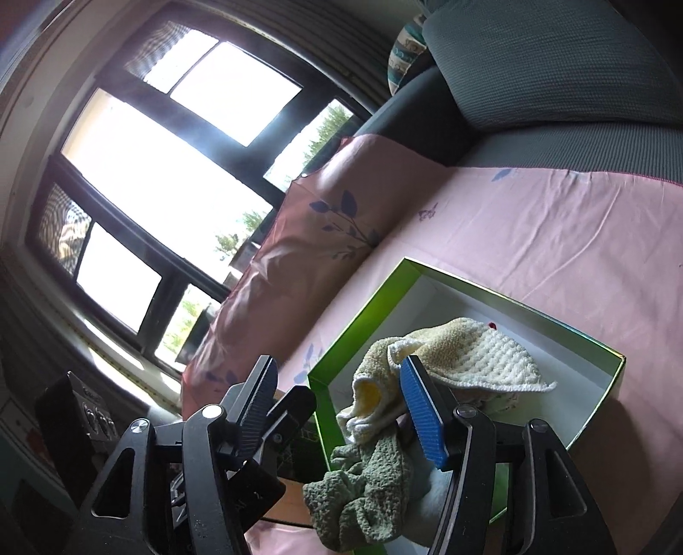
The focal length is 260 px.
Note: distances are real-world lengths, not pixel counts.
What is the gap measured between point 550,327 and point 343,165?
0.575 m

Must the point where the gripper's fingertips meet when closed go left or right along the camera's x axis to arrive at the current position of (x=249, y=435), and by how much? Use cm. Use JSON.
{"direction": "left", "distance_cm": 3.1}

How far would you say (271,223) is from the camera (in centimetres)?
131.2

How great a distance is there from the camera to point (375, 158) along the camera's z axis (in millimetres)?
561

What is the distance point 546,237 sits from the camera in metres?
0.230

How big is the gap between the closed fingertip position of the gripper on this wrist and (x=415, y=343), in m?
0.061

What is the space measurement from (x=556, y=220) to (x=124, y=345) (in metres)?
1.893

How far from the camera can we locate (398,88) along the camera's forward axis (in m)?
0.678

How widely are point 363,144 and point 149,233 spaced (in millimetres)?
1197

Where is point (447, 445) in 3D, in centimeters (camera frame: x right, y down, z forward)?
(3.3, 4.7, 6.6)

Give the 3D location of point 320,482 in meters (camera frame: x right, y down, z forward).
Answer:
(-0.012, 0.119, 0.134)

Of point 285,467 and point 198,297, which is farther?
point 198,297

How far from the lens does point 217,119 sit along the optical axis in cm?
100.5

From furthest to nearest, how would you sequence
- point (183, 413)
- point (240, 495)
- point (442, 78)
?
point (183, 413), point (442, 78), point (240, 495)

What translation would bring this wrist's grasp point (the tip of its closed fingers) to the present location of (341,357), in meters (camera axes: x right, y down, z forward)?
(0.002, 0.047, 0.202)

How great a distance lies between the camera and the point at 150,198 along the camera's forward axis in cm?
106.7

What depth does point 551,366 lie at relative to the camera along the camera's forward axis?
0.155m

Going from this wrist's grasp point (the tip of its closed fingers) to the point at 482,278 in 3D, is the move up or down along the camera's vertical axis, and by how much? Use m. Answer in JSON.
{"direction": "up", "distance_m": 0.054}

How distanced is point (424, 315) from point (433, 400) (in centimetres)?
25.5

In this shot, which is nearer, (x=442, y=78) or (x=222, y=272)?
(x=442, y=78)

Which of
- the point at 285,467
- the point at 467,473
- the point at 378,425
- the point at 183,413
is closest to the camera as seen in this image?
the point at 467,473

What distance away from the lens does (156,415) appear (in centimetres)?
102.7

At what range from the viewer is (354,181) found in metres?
0.571

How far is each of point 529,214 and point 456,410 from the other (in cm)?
31.9

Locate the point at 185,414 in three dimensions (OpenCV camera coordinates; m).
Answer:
(-0.522, 0.415, 0.718)

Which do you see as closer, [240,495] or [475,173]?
[240,495]

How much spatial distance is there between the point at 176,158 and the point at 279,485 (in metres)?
1.470
